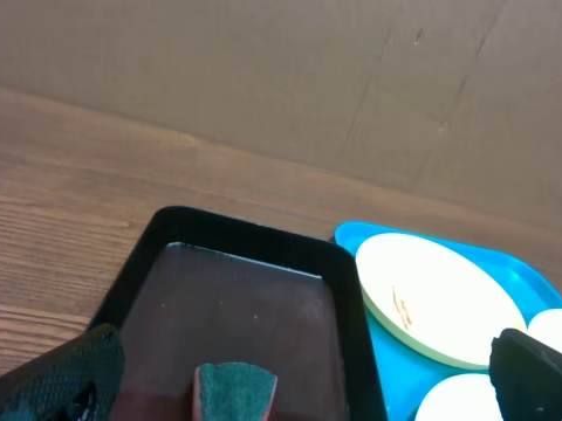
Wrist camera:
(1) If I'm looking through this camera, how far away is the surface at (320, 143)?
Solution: I'd estimate 61.6 cm.
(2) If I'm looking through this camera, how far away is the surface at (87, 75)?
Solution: I'd estimate 56.1 cm.
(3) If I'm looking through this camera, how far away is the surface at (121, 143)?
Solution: I'd estimate 51.5 cm.
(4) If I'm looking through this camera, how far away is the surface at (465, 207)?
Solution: I'd estimate 66.9 cm.
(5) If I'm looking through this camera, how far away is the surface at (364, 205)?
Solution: I'd estimate 56.2 cm.
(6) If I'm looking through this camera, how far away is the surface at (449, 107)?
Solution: I'd estimate 58.9 cm.
